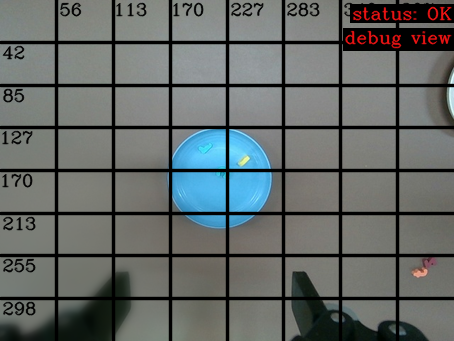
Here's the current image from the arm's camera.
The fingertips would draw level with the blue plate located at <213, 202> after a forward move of 39.0 cm.
